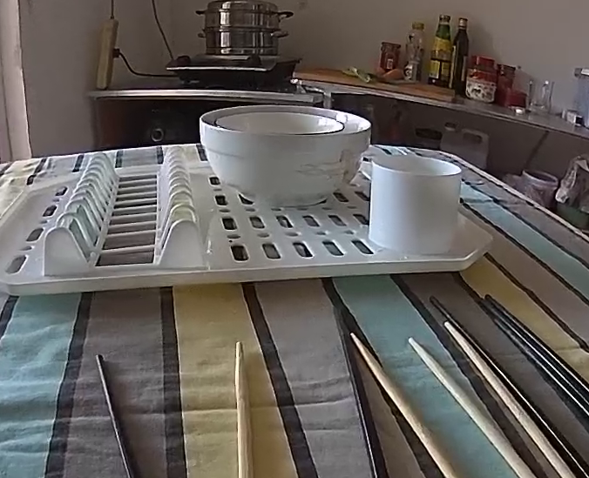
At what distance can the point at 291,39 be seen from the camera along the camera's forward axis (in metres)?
1.862

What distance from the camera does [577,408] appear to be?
25.0 centimetres

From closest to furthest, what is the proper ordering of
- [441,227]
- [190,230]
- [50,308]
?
1. [50,308]
2. [190,230]
3. [441,227]

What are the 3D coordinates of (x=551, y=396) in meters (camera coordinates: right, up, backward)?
(0.142, -0.078, -0.259)

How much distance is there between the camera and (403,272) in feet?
1.168

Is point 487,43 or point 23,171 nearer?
point 23,171

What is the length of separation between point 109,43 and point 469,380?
63.87 inches

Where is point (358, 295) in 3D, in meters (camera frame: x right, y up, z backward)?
(0.041, -0.036, -0.344)

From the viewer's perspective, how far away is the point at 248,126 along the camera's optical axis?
20.58 inches

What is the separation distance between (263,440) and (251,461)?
0.016 meters

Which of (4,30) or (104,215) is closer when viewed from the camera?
(104,215)

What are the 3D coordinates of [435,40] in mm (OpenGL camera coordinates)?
(481, 697, -1710)

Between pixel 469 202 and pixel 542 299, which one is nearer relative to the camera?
pixel 542 299

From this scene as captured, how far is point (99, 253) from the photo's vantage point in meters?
0.368

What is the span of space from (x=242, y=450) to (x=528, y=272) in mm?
307

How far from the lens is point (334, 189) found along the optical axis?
47.3 centimetres

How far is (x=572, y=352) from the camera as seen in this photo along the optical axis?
304 millimetres

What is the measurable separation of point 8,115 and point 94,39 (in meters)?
0.378

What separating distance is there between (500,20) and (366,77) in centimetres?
60.7

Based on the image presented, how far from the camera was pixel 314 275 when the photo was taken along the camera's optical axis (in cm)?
34.3

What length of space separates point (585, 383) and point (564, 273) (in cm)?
17.3

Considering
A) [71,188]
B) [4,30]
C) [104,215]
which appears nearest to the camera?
[104,215]

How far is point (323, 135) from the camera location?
43.0 centimetres
